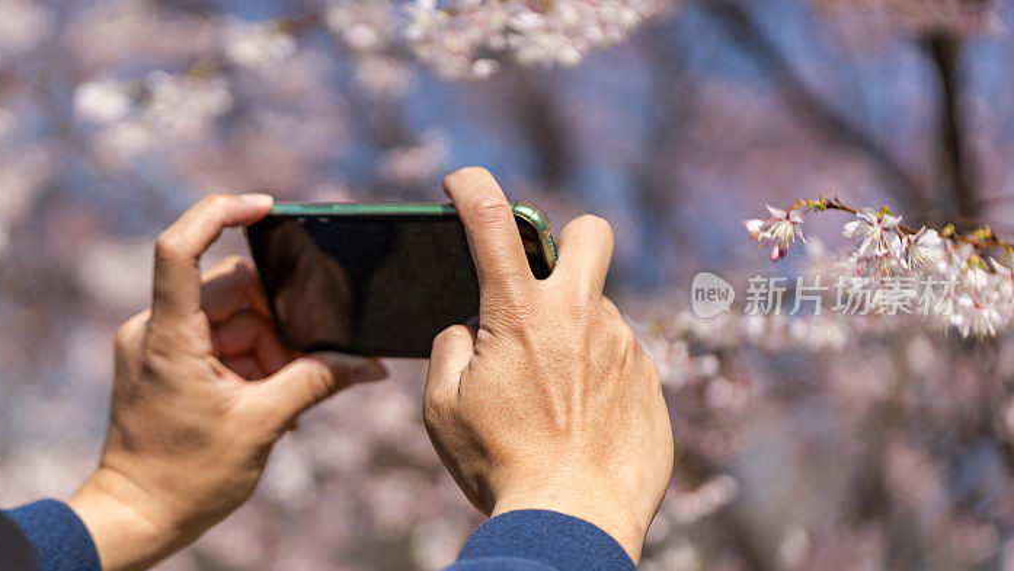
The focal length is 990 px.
The smartphone is roughly 7.0 centimetres across.
The smartphone is at a depth of 46.6 centimetres.
The overall length of the smartphone works out to 13.8 centimetres.
